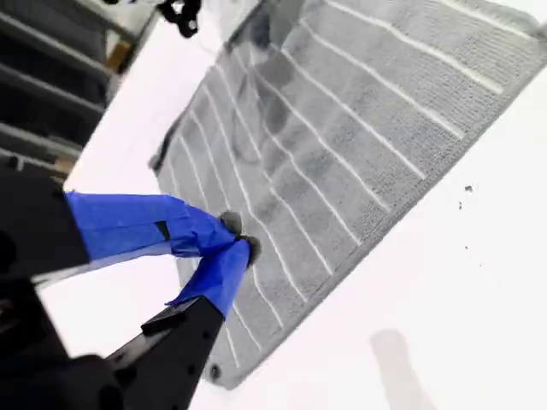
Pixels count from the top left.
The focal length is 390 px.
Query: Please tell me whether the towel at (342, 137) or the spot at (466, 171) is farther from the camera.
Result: The towel at (342, 137).
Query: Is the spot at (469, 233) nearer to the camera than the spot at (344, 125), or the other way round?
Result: The spot at (469, 233).
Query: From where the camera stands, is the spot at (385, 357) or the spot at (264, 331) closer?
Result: The spot at (385, 357).
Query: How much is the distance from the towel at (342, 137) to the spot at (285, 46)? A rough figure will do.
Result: 10 cm.
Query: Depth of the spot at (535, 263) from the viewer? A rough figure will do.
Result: 15 cm.
